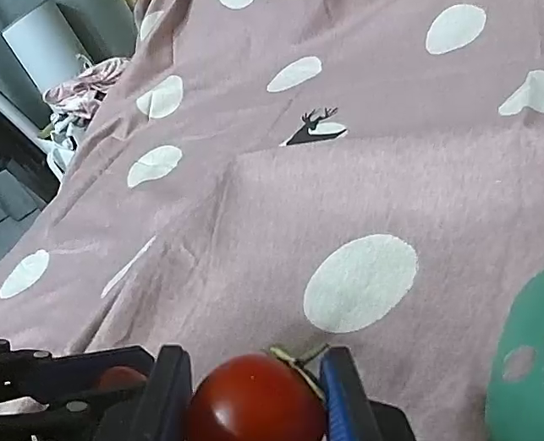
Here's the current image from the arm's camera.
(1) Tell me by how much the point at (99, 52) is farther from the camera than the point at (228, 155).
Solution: 83.3 cm
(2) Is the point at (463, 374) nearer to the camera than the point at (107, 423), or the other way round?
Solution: the point at (107, 423)
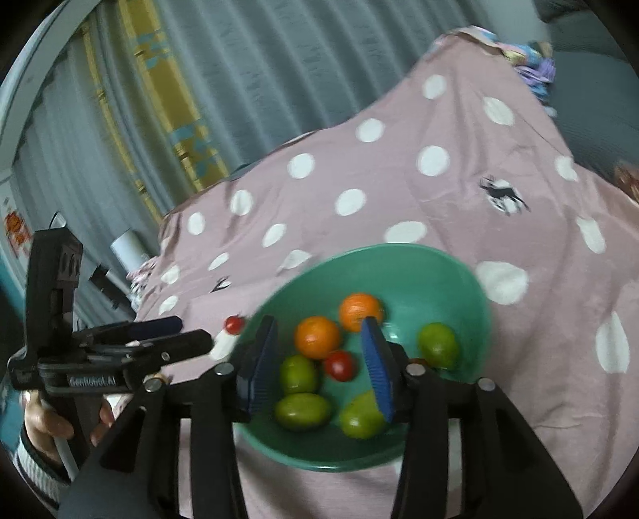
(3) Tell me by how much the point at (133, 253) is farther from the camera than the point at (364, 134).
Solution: 54.7 cm
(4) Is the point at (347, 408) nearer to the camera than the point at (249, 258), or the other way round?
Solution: the point at (347, 408)
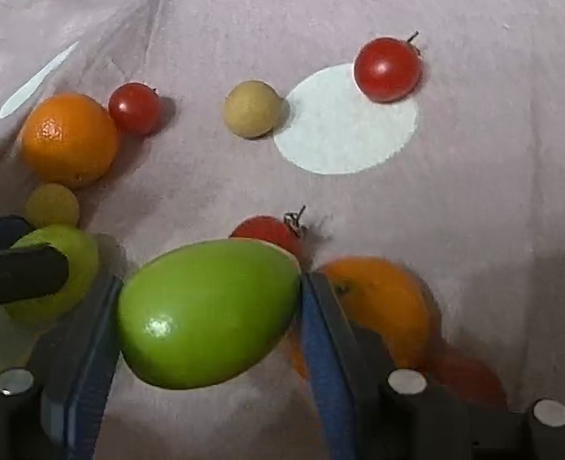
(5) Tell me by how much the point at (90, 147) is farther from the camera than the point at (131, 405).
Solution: 4.8 cm
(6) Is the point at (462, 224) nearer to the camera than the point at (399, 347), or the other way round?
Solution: the point at (399, 347)
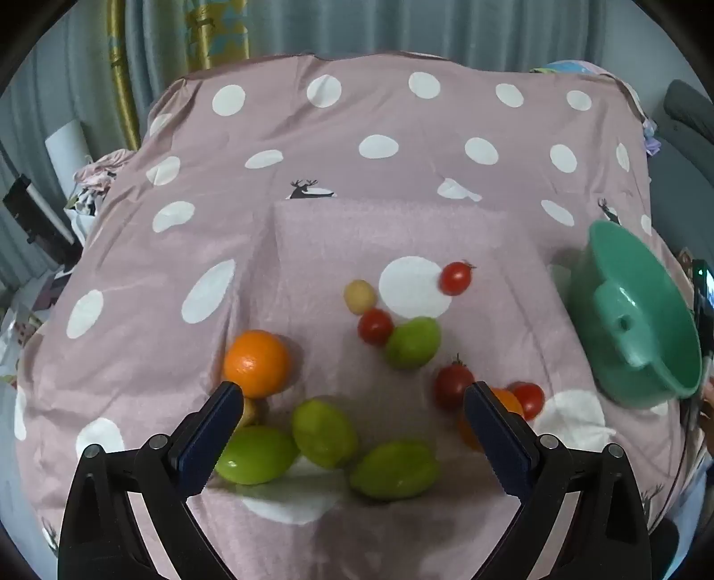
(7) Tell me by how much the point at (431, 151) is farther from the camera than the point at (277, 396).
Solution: 23.5 cm
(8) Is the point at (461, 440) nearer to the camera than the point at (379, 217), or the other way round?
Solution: the point at (461, 440)
